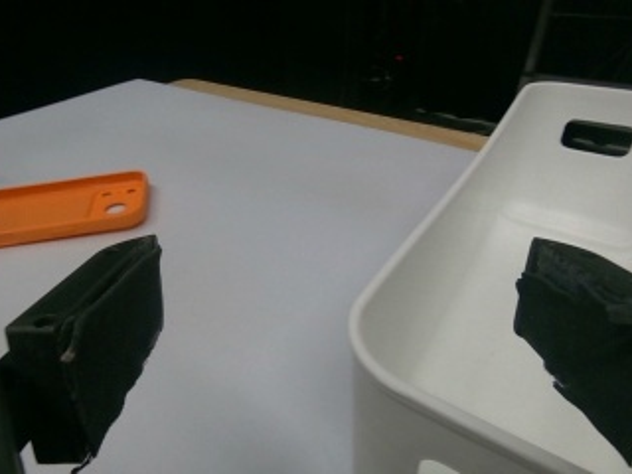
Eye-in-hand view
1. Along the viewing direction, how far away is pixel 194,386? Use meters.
Depth: 0.205 m.
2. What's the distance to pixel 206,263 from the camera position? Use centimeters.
Pixel 206,263 sits about 28.2 cm away.
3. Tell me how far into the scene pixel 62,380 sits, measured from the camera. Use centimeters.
5.9 cm from the camera.
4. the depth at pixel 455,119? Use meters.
I'd estimate 2.174 m.
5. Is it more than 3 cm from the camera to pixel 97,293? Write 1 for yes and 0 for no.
1
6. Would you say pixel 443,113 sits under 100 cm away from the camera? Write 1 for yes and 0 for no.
0
